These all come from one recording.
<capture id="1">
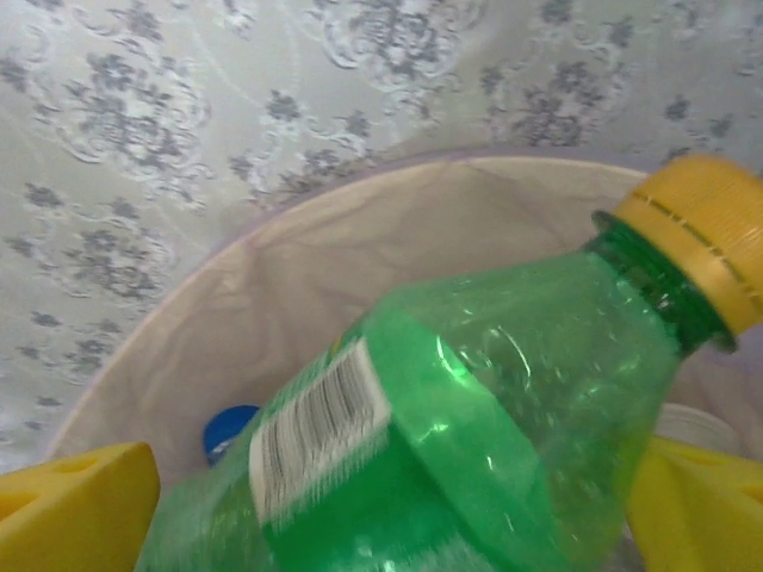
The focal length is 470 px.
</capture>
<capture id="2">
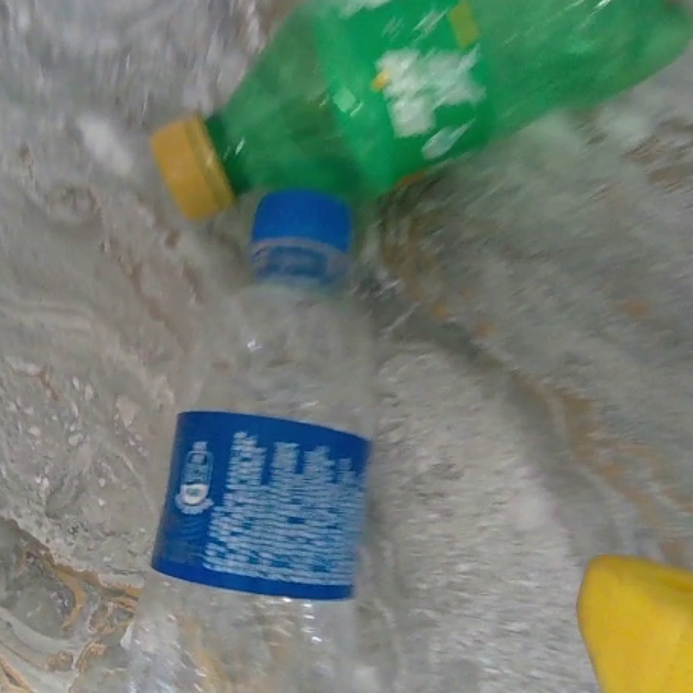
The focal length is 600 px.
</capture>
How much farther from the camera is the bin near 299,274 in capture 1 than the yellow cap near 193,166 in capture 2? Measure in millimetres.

56 millimeters

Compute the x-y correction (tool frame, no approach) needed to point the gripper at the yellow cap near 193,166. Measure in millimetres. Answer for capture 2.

Left: 26 millimeters / up: 51 millimeters

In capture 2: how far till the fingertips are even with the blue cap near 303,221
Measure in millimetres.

Around 103 millimeters

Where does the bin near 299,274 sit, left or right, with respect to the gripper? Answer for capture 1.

Left

